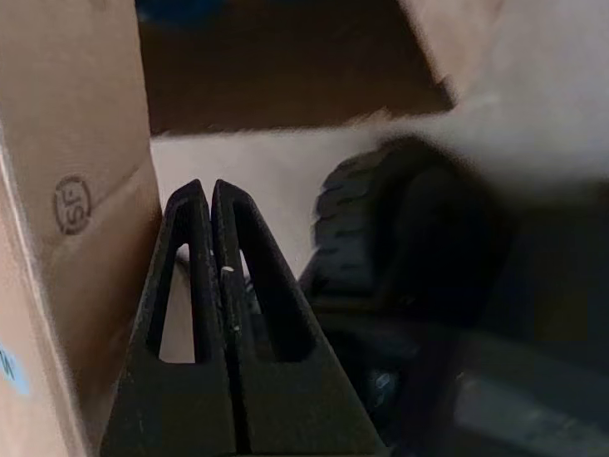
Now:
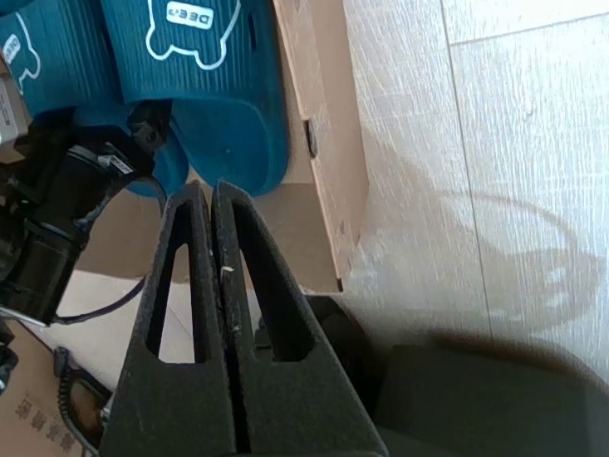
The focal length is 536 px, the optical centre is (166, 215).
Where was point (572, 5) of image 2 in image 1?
out of view
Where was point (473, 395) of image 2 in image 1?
out of view
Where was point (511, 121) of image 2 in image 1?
out of view
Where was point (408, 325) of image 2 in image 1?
[560, 177]
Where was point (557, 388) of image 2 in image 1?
out of view
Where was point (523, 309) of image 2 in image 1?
out of view
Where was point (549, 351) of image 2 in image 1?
out of view
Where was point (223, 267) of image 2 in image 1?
on the gripper
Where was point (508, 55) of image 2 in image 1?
out of view
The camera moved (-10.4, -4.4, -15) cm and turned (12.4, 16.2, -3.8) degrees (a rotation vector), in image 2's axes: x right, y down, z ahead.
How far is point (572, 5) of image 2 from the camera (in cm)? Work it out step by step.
Same point in image 1: out of view, so can't triangulate
Estimated depth ~ 32.0 cm
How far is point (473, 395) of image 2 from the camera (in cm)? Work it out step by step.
Same point in image 1: out of view, so can't triangulate
Estimated depth ~ 49.5 cm
